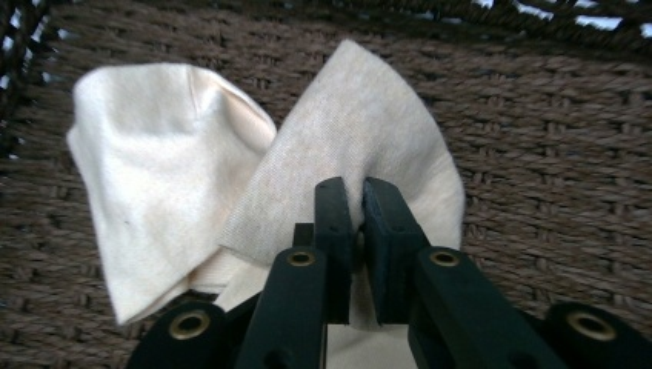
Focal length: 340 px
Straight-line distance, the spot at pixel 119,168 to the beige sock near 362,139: 82 mm.
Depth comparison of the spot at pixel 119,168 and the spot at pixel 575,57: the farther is the spot at pixel 575,57.
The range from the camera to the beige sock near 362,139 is 96 mm.
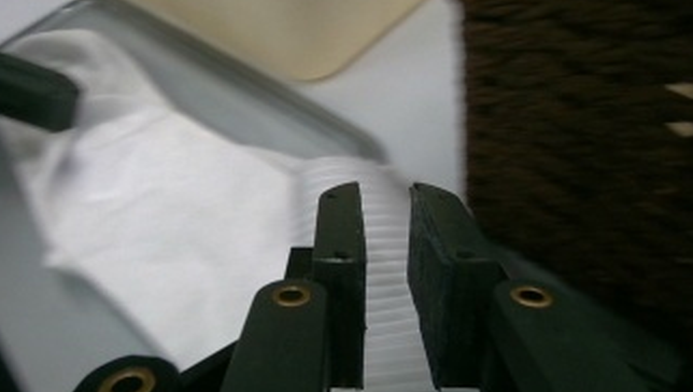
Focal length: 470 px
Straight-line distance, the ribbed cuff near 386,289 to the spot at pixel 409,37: 164 mm.
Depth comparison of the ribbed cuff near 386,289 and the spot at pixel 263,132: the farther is the spot at pixel 263,132.
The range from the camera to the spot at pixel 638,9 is 81 mm.
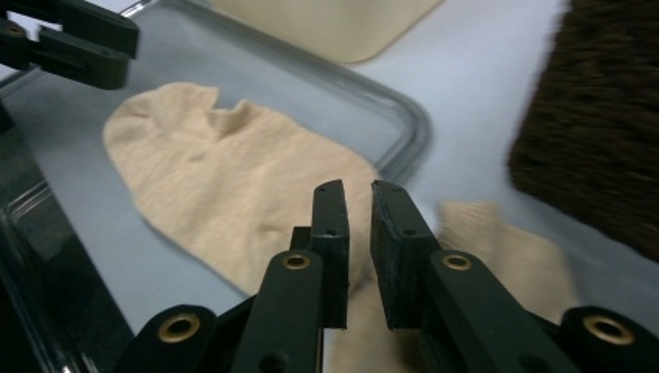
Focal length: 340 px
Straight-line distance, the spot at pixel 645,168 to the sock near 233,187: 156 mm.
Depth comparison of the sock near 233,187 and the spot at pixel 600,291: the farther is the sock near 233,187.
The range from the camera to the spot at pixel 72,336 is 142 mm.
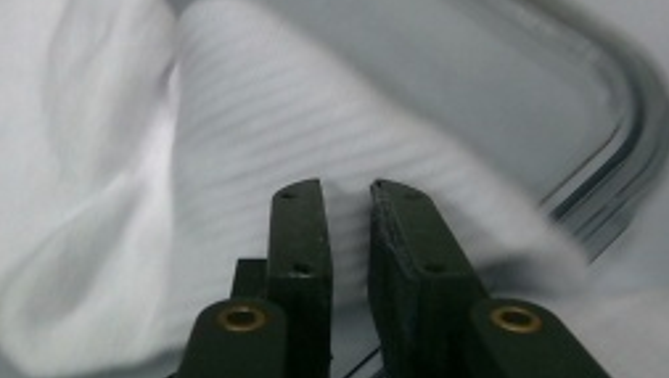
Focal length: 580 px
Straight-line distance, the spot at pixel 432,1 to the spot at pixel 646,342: 102 mm.
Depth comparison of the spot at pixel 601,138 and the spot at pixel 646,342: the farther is the spot at pixel 601,138.
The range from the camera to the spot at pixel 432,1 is 164 mm.
